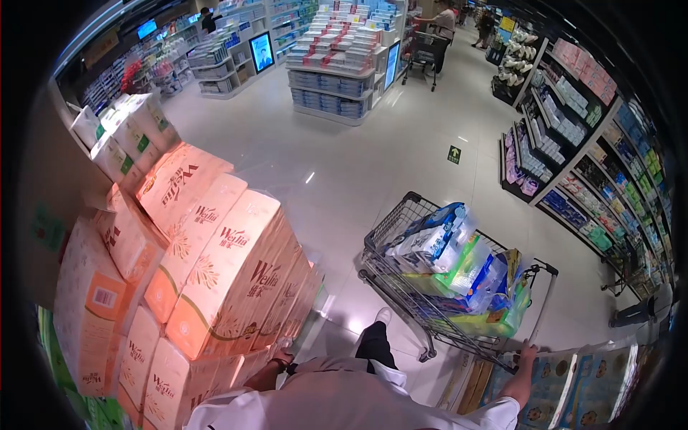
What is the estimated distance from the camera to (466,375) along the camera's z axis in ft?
3.558

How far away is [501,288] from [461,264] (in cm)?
17.4

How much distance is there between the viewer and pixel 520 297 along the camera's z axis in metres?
0.578

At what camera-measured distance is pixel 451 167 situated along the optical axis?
6.781 ft

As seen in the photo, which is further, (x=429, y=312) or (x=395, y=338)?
(x=395, y=338)

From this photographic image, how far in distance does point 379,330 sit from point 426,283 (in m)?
0.726

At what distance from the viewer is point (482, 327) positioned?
66.0 cm

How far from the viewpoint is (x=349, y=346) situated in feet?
4.482

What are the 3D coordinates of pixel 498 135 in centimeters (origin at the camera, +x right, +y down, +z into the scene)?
(196.2, -120.5, 230.8)

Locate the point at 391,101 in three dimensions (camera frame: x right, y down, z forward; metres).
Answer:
(0.507, -1.563, 2.459)

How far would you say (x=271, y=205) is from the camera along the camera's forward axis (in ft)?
1.240

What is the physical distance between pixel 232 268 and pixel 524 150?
248.7cm

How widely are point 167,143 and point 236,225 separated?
0.469m

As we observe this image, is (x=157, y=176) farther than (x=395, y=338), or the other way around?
(x=395, y=338)

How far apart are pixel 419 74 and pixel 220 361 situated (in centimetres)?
401.8

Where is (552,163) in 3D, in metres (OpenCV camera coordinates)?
(1.903, -0.580, 1.375)

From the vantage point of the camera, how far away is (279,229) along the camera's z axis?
41.7cm

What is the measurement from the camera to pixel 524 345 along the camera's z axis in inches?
20.62

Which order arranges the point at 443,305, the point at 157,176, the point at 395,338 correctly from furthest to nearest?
the point at 395,338 → the point at 443,305 → the point at 157,176

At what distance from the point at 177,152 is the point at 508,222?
2.461m

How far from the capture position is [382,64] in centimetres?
195.1

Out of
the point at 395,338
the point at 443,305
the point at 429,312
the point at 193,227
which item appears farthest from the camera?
the point at 395,338
